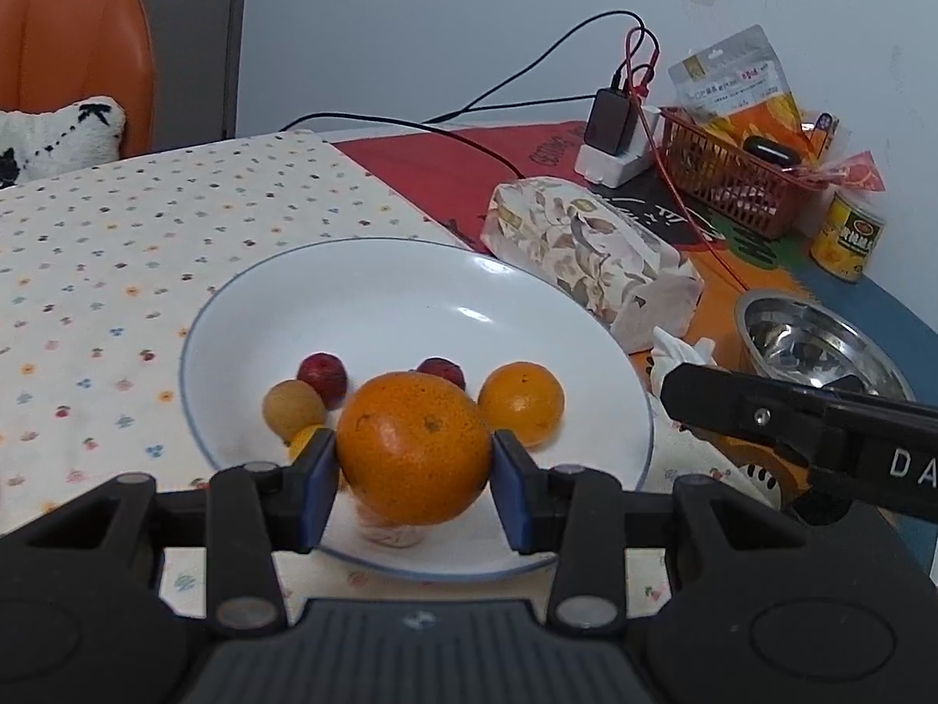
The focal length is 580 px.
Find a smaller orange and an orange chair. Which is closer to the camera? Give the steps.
Smaller orange: pixel (521, 402), depth ≈ 24.2 cm
Orange chair: pixel (16, 57), depth ≈ 66.4 cm
Depths: 24.2 < 66.4
Closer: smaller orange
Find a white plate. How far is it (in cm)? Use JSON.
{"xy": [391, 284], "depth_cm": 31.9}
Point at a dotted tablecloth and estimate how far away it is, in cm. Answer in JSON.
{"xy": [32, 284], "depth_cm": 30.1}
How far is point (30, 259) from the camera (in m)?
0.319
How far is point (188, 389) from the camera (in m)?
0.211
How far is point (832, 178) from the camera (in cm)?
51.4
